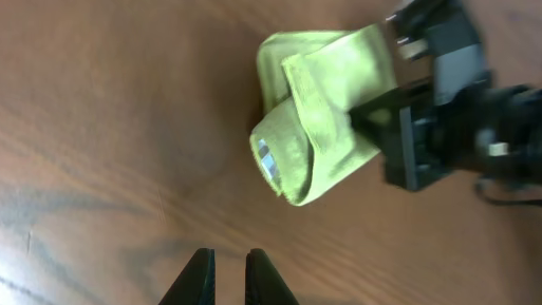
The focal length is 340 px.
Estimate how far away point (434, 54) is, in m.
0.22
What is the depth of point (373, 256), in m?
0.33
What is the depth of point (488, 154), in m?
0.20
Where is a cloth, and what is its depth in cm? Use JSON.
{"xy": [324, 69], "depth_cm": 28.5}
